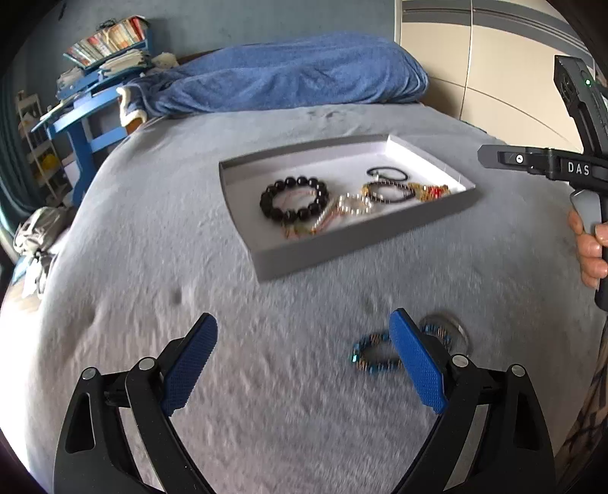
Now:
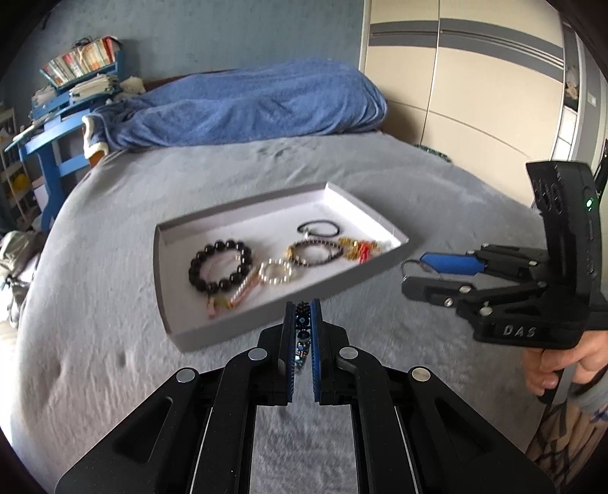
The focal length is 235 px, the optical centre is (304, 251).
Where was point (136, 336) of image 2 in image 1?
[196, 269]
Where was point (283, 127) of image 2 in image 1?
[327, 95]
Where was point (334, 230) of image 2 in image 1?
[403, 176]
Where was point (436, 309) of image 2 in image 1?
[505, 252]
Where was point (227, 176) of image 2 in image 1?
[282, 131]
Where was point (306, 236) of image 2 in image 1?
[377, 179]
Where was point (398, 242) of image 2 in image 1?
[465, 188]
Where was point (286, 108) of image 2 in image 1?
[329, 77]
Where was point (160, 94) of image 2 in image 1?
[197, 65]
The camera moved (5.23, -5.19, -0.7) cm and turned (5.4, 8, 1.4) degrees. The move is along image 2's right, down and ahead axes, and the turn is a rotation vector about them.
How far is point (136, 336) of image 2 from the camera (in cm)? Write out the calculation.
Match in image 1: (196, 269)
Lens distortion: too large to triangulate
Depth ≈ 18.8 cm
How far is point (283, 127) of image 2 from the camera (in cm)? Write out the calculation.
Match in image 1: (327, 95)
Lens distortion: too large to triangulate
Depth ≈ 87.6 cm
